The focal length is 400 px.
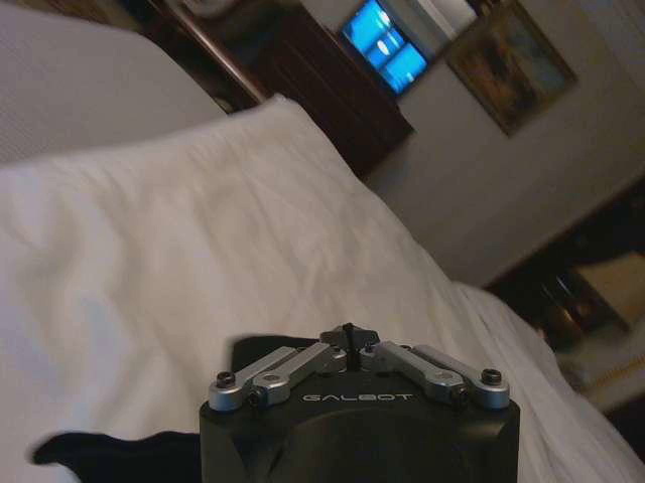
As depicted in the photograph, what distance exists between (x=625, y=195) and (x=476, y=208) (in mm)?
1127

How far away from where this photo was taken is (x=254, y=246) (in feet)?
1.755

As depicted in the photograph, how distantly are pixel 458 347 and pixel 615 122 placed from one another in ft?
10.296

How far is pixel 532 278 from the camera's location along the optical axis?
3400mm

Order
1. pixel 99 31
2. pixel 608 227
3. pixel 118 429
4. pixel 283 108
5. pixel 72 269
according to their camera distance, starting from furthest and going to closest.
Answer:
pixel 608 227 → pixel 283 108 → pixel 99 31 → pixel 72 269 → pixel 118 429

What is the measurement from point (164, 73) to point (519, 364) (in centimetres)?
140.5

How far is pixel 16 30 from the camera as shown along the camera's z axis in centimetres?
77.3

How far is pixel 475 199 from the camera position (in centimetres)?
341.5

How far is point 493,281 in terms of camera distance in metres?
3.613

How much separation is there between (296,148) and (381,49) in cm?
240.9

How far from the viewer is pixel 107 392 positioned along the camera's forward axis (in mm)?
265

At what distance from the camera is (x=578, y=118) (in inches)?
121.81

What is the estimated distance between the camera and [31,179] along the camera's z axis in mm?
349

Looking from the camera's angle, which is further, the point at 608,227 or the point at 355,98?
the point at 608,227

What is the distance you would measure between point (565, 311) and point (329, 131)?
191.5cm

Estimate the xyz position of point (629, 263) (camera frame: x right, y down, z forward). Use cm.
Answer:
(167.3, 7.8, 217.9)

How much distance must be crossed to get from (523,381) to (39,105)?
1.327 metres

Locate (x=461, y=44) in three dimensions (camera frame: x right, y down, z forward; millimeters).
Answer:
(1024, -1545, 2985)

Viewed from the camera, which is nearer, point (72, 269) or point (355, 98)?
point (72, 269)

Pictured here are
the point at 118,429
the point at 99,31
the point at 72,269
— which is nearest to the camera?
the point at 118,429

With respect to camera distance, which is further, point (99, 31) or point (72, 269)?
point (99, 31)

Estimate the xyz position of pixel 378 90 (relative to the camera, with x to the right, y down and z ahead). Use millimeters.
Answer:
(363, -1089, 2715)

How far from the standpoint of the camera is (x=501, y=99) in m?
3.099
